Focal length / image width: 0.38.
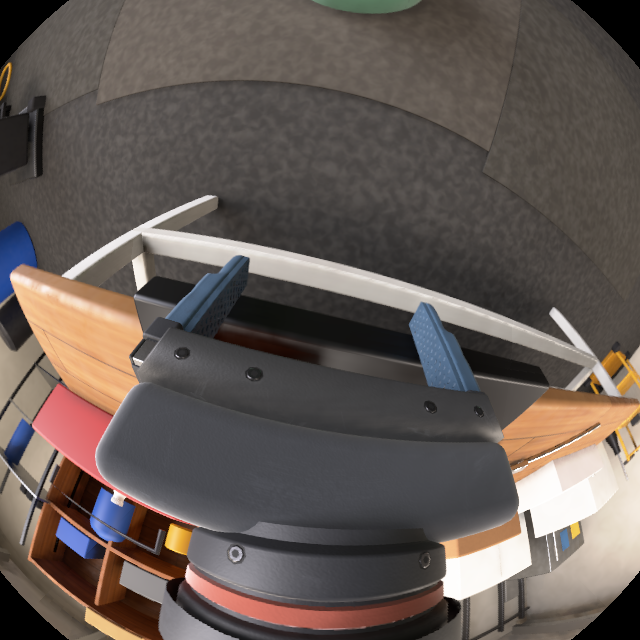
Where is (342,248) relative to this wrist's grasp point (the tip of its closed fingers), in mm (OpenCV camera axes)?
(87, -288, 862)

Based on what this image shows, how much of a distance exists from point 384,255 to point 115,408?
3.512ft

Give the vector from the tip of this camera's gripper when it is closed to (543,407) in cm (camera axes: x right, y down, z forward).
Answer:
(34.9, 15.8, 10.8)

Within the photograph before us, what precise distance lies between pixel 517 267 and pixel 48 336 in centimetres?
170.8

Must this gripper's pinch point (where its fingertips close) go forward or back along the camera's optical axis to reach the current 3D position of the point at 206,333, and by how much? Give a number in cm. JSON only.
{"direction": "back", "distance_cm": 5.3}

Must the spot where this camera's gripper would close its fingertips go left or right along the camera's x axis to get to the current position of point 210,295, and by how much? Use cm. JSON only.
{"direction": "left", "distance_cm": 5.8}

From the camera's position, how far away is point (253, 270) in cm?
55.1

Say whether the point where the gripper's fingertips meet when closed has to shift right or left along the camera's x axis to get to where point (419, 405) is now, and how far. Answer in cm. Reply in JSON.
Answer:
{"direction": "right", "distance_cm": 1.9}

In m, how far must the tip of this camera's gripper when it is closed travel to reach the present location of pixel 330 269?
0.402

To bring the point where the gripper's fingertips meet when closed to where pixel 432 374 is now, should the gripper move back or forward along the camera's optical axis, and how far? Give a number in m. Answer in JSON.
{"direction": "back", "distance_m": 0.035}

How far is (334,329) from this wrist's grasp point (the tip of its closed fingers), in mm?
24

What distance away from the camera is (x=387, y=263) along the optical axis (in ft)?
3.402

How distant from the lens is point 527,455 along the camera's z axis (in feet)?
1.309

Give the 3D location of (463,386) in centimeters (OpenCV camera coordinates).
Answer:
(6.4, 2.9, 9.3)

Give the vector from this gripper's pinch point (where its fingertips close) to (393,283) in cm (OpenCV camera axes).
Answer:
(16.5, -6.9, 40.9)

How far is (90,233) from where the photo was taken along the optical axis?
38.52 inches

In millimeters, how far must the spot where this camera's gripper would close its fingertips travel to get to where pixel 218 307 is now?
73

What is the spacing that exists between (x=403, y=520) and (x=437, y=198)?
1066 millimetres

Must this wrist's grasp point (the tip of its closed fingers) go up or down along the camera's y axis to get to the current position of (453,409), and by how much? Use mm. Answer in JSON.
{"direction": "down", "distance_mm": 45}

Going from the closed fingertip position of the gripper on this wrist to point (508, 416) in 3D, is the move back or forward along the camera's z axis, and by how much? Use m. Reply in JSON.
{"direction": "forward", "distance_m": 0.032}
